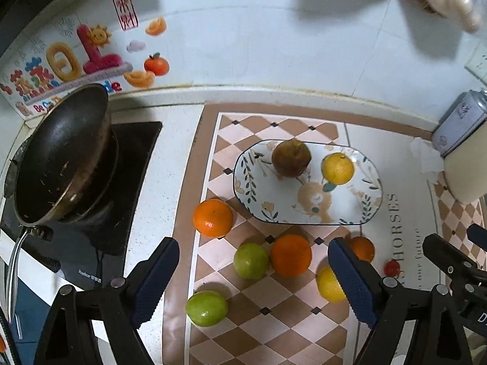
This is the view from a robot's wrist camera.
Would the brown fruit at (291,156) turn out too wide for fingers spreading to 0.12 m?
No
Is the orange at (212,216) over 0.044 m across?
Yes
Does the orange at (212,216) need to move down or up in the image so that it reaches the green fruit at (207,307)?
down
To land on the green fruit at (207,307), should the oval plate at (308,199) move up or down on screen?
down
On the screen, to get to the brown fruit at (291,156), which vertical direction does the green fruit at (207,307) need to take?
up
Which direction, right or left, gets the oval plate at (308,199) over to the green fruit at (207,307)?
left
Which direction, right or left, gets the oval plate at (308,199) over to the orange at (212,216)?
left
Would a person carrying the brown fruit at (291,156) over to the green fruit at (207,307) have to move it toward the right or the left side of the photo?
left
